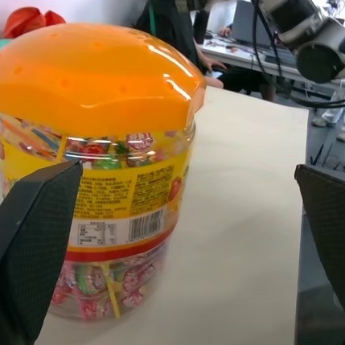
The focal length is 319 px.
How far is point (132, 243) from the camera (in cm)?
20.4
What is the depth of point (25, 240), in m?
0.06
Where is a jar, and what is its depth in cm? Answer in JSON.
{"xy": [96, 121], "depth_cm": 15.3}
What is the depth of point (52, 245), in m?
0.08
